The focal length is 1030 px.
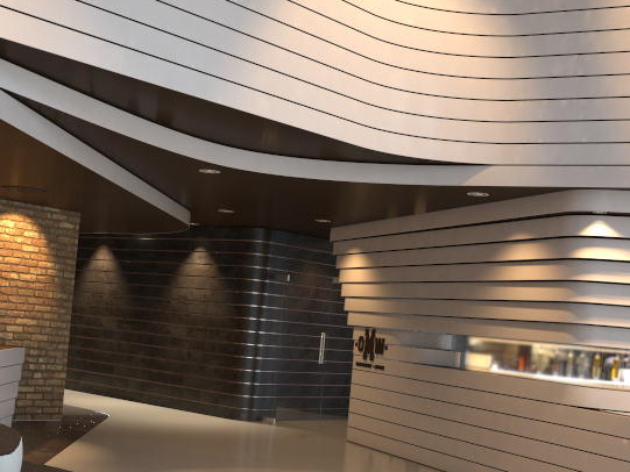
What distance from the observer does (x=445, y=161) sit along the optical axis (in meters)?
8.74

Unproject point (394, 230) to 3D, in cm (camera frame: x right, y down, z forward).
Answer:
(89, -5, 1174)

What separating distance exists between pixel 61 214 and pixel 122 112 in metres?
4.91

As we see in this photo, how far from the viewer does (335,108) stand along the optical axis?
8103 millimetres

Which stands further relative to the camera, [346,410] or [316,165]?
[346,410]

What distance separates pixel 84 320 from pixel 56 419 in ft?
14.2

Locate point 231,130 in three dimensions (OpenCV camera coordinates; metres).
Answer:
(-0.66, -0.83, 8.12)

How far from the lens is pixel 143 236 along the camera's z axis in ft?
51.3

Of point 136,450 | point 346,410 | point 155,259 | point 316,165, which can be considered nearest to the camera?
point 316,165

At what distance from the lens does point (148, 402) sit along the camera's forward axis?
1513 cm

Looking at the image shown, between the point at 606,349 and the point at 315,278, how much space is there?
208 inches

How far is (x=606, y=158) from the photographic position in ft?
27.4

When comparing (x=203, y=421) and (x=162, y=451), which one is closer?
(x=162, y=451)

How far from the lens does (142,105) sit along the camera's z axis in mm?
7373

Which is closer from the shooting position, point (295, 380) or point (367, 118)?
point (367, 118)

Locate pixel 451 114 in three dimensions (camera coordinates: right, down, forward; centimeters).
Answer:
(113, -101, 877)

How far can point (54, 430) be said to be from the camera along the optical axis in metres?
11.1

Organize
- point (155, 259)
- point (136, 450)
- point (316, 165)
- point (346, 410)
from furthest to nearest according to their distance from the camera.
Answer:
1. point (155, 259)
2. point (346, 410)
3. point (136, 450)
4. point (316, 165)

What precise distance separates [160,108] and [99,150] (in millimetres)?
1227

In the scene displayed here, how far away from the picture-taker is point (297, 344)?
14.0 meters

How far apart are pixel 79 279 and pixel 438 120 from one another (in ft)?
30.5

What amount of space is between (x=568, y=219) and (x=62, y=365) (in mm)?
6387

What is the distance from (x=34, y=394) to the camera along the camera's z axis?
11841mm
